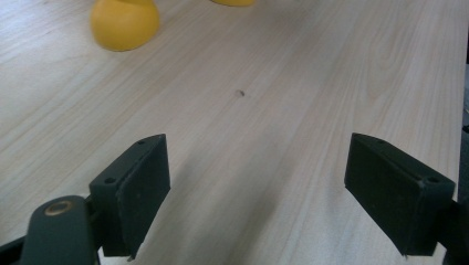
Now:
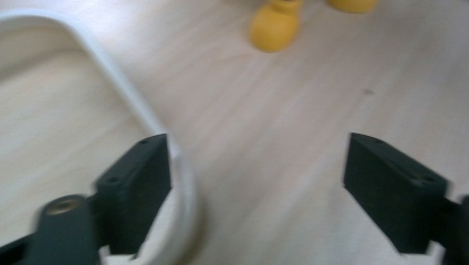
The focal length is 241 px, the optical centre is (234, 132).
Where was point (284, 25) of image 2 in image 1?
[131, 18]
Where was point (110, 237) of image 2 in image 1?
on the gripper
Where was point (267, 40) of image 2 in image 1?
[111, 36]
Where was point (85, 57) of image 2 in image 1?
out of view
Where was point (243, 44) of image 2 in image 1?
[86, 42]
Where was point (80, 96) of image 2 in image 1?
out of view
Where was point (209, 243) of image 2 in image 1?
out of view
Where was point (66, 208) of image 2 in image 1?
on the gripper
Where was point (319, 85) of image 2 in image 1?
[180, 89]
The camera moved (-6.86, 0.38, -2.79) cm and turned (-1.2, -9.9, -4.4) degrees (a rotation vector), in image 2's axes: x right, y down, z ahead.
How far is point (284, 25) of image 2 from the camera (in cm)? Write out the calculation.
Match in image 1: (131, 18)
Lens distortion: small
Without the rotation = (131, 18) rotated by (1.2, 9.9, 4.4) degrees = (185, 12)
Disparity in x = 185 - 284 = -99 px
Pixels from centre = 185 - 234 = -49 px
Depth = (focal length * move right - pixels from centre * move ahead) / disparity = (241 * (-6.86) - (-49) * (-2.79)) / (-99) = (-1653.26 - 136.71) / (-99) = -1789.97 / (-99) = 18.1 cm
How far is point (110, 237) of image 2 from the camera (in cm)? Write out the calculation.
Match in image 1: it moves with the camera, so can't triangulate
Depth ~ 6.5 cm
